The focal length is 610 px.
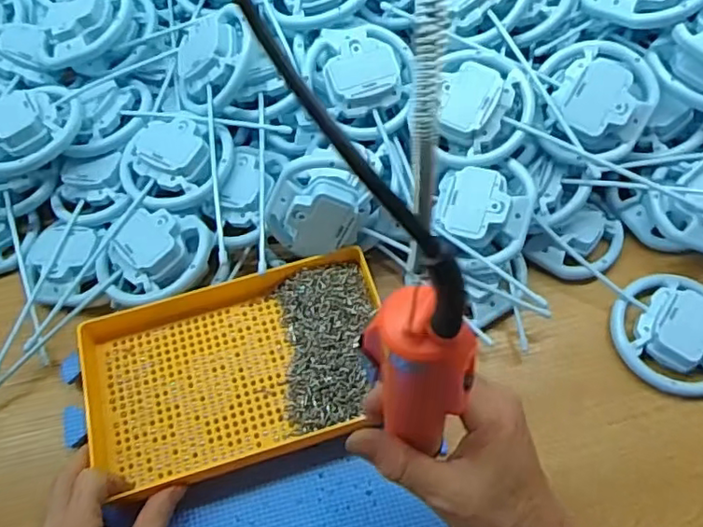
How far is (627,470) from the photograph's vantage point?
0.478 meters

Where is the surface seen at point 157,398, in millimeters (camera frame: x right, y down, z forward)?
(-158, 110, 492)

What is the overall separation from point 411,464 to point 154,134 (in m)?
0.385

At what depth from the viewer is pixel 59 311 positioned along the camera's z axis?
502 millimetres

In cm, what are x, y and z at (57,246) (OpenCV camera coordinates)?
(-26.5, -1.5, 54.4)

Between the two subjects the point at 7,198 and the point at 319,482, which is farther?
the point at 7,198

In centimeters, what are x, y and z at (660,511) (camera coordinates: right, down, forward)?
(23.3, 18.7, 46.4)

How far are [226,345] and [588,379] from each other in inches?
11.97

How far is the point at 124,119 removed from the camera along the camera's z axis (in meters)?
0.578

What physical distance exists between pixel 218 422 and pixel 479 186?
0.283 metres

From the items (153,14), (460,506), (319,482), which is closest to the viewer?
(460,506)

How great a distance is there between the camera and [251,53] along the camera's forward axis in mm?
548

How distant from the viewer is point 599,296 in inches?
21.31

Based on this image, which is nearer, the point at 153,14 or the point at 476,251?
the point at 476,251

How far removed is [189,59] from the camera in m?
0.569

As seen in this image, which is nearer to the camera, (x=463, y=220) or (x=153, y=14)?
(x=463, y=220)

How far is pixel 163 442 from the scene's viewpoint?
1.554 ft

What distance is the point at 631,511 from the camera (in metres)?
0.464

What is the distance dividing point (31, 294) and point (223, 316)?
0.169 meters

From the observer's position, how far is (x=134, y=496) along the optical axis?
0.432 meters

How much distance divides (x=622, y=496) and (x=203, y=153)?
440 mm

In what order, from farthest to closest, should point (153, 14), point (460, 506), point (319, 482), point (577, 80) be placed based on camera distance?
point (153, 14) → point (577, 80) → point (319, 482) → point (460, 506)

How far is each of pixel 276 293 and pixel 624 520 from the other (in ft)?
1.067
